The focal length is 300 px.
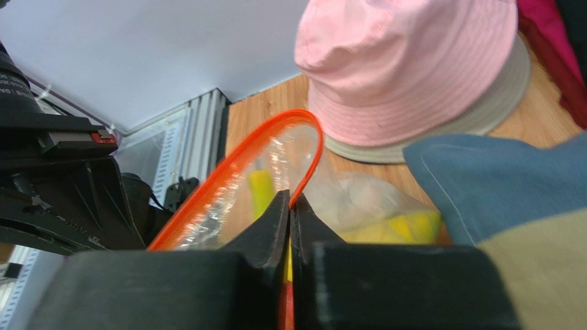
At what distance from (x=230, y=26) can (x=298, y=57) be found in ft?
0.74

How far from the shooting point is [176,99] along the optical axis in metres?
0.65

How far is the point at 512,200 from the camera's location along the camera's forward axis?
185 mm

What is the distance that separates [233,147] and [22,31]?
16.35 inches

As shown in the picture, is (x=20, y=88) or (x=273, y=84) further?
(x=273, y=84)

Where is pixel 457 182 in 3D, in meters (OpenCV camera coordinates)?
(0.126, 0.014, 0.220)

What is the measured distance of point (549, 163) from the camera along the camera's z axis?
174mm

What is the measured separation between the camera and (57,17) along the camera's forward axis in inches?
19.04

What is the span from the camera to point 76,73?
0.58 metres

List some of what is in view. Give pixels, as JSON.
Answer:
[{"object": "orange zipper", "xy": [207, 187]}]

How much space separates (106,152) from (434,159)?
246 millimetres

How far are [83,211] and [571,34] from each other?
17.64 inches

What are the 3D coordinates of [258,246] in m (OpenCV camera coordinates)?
(-0.008, 0.022, 0.080)

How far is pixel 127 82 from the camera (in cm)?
60.5

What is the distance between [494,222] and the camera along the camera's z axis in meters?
0.19

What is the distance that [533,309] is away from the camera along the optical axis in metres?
0.17

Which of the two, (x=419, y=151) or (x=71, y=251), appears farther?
(x=419, y=151)

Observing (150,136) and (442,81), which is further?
(150,136)
